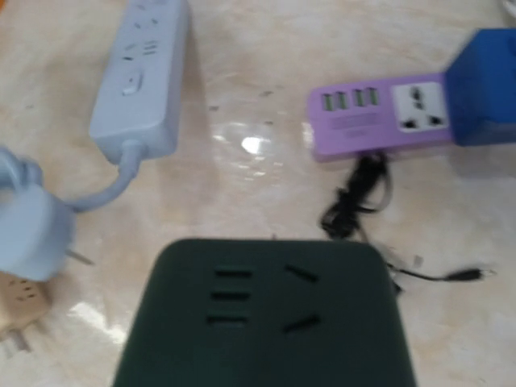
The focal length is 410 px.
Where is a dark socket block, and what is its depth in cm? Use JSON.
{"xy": [266, 314], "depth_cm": 7.6}
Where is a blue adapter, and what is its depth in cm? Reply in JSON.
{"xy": [484, 81], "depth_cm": 20.8}
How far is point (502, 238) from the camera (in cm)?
28.4
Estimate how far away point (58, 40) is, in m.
0.334
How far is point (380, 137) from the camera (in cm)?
27.0
